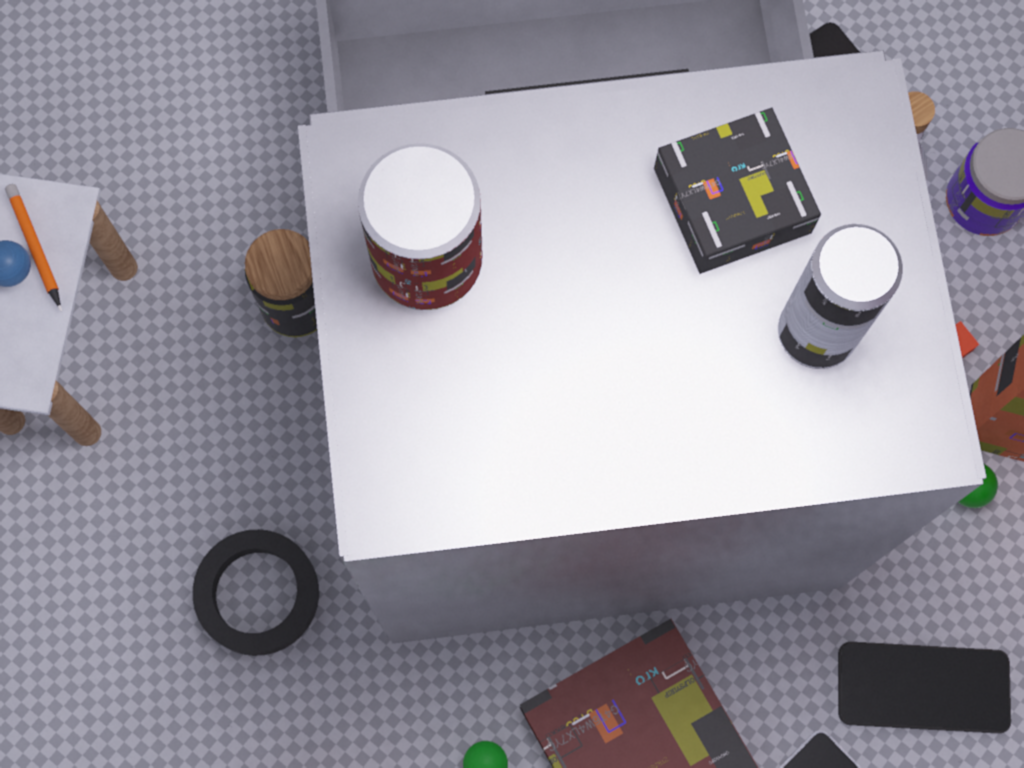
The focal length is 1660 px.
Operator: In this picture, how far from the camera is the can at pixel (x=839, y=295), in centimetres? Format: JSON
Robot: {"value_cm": 96}
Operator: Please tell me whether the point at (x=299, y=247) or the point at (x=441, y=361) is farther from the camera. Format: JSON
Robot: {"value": "point at (x=299, y=247)"}
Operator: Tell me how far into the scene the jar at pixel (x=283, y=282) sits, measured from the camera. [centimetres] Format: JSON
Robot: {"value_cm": 146}
